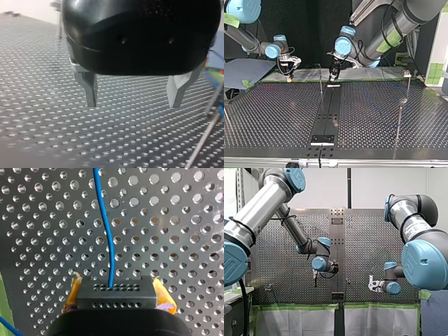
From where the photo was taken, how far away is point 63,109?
0.374 meters

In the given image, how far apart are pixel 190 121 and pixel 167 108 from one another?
0.056m

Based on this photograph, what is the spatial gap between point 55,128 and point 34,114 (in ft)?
0.150

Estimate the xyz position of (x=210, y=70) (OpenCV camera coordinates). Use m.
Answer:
(0.390, -0.051, 0.838)

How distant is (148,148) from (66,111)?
0.499ft

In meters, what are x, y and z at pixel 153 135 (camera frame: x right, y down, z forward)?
(0.072, 0.090, 0.367)

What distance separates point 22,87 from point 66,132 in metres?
0.143

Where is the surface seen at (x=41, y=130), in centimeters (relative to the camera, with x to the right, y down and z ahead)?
(-10.3, 6.8, 31.4)

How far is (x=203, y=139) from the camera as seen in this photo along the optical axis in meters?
0.271

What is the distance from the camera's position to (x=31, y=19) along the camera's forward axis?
85.1 cm

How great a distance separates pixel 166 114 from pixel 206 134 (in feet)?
0.583

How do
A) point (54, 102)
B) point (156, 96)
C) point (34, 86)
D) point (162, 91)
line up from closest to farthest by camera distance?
point (54, 102) < point (34, 86) < point (156, 96) < point (162, 91)

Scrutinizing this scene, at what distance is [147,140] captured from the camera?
0.350 metres

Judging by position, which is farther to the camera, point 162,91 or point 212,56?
point 212,56

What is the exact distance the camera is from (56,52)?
60.7cm

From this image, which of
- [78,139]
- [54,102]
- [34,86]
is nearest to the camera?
[78,139]

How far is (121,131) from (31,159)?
14.9 centimetres

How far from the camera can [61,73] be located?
49.7cm

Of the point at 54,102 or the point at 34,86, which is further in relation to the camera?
the point at 34,86

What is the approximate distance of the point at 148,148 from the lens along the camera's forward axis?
335 millimetres

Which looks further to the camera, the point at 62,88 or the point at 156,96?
the point at 156,96

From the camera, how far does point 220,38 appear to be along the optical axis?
1.191 metres

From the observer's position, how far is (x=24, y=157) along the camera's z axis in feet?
0.870
